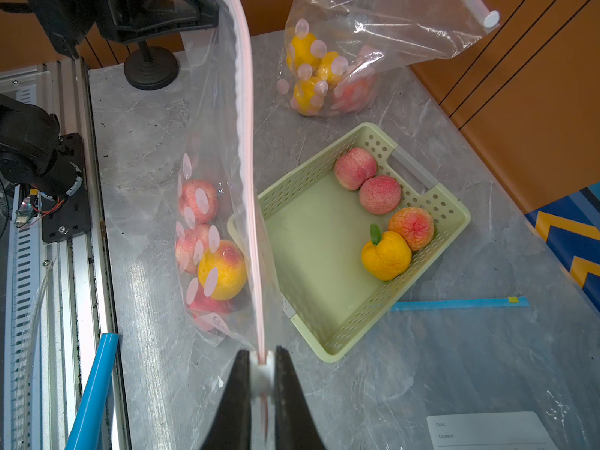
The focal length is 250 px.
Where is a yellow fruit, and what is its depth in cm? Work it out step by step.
Position in the image: (385, 252)
Opposite edges: (377, 277), (395, 232)
Span in pixels = √((395 - 377)² + (277 - 232)²) = 48 px
True span ≈ 6.7 cm
Depth = focal length × true span / span in pixels = 250 × 6.7 / 48 = 34.9 cm
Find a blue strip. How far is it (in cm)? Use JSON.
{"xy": [482, 302], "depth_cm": 39.5}
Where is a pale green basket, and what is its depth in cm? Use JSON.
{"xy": [317, 219], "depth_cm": 43.7}
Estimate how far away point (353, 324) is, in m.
0.337
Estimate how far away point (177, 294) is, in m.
0.385
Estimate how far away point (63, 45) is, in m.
0.170
